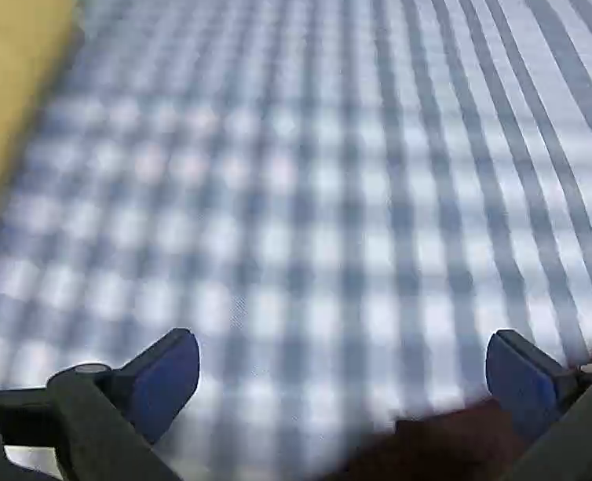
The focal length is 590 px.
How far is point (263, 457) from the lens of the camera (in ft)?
0.812

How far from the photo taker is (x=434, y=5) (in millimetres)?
513

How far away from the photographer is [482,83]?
0.429 m

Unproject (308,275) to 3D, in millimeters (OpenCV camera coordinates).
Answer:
(7, 19, 312)

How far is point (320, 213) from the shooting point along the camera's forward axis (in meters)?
0.340

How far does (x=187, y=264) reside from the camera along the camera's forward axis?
1.038 feet

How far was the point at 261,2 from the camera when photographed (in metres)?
0.507

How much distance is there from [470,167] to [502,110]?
0.248 feet

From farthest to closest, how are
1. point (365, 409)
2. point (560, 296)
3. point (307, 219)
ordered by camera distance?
1. point (307, 219)
2. point (560, 296)
3. point (365, 409)

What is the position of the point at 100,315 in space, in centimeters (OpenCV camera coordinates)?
(-10.4, 4.0, 29.3)

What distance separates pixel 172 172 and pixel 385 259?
14.5cm

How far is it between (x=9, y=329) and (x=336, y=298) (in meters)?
0.178

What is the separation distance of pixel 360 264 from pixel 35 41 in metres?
0.291

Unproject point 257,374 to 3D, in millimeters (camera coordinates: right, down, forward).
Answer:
(-19, 65, 274)

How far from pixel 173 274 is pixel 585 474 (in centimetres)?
27.0

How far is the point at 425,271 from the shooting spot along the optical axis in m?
0.313

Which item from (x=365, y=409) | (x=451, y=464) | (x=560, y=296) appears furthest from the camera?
(x=560, y=296)

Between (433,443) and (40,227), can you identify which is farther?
(40,227)

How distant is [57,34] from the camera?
42.0cm

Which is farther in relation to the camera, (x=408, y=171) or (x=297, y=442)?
(x=408, y=171)

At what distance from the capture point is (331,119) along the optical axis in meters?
0.396

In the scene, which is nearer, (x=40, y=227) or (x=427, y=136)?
(x=40, y=227)

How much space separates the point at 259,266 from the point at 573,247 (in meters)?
0.187
